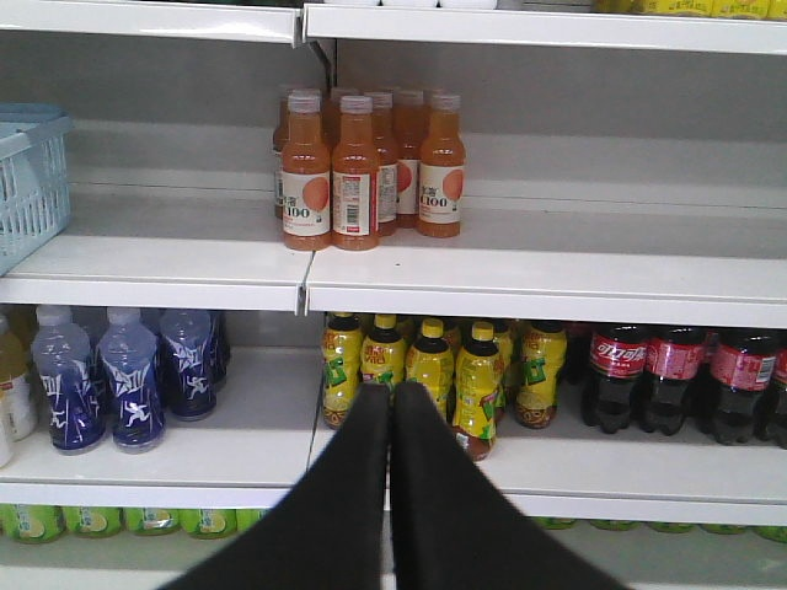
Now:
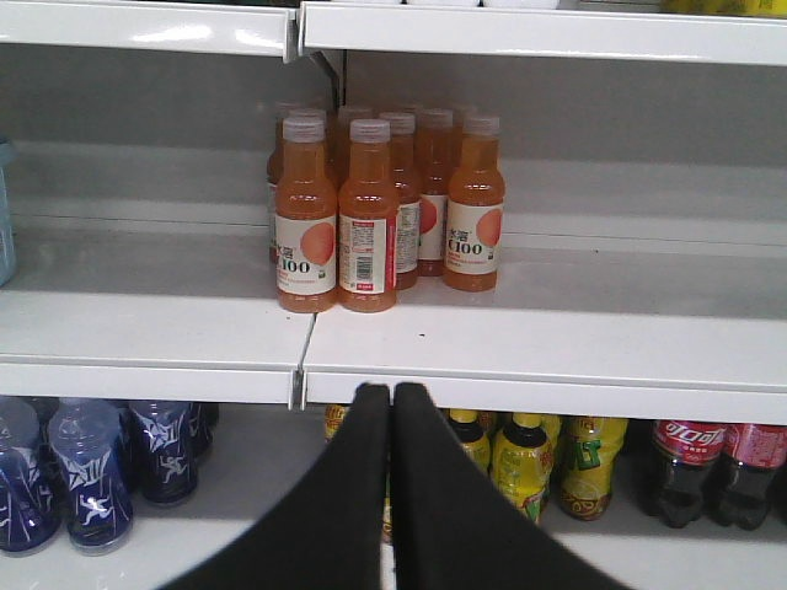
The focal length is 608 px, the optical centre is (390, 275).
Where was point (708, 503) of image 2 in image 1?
[636, 413]
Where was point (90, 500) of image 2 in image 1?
[132, 405]
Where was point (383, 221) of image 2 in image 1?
[366, 176]
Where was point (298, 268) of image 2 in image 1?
[300, 214]
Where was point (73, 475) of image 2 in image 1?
[119, 383]
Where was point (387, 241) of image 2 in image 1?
[371, 192]
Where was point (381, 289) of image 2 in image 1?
[366, 231]
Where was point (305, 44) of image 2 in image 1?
[307, 34]
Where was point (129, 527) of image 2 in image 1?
[161, 433]
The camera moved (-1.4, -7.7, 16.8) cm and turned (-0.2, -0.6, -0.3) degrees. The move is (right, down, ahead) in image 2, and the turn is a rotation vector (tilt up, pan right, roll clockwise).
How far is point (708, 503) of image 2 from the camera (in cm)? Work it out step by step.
Same point in image 1: (636, 413)
Lens distortion: small
Corrected for the turn = (636, 413) rotated by (0.2, 0.6, 0.3) degrees = (643, 413)
Disparity in y = 413 - 503 = -90 px
Pixels from centre = 413 - 275 = 138 px
Depth = (focal length * move down - pixels from centre * move ahead) / disparity = (608 * (-7.7) - 138 * 16.8) / (-90) = (-4681.6 - 2318.4) / (-90) = -7000 / (-90) = 77.8 cm
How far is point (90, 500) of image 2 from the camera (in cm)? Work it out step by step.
Same point in image 1: (132, 405)
Lens distortion: small
Corrected for the turn = (132, 405) rotated by (0.2, 0.6, 0.3) degrees = (139, 401)
Disparity in y = 401 - 500 = -99 px
Pixels from centre = 401 - 275 = 126 px
Depth = (focal length * move down - pixels from centre * move ahead) / disparity = (608 * (-7.7) - 126 * 16.8) / (-99) = (-4681.6 - 2116.8) / (-99) = -6798.4 / (-99) = 68.7 cm
